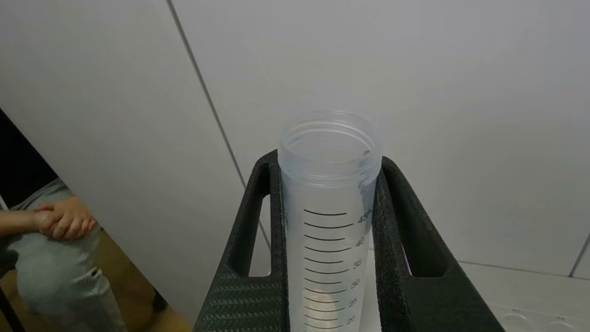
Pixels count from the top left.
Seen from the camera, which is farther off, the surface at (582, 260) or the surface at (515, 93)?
surface at (582, 260)
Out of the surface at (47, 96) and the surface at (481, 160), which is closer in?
surface at (481, 160)
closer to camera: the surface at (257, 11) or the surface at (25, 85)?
surface at (257, 11)
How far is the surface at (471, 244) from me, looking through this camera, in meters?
0.449
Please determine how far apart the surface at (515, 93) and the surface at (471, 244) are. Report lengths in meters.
0.212
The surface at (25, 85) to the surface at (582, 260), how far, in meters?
0.729
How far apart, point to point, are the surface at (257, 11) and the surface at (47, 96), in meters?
0.356
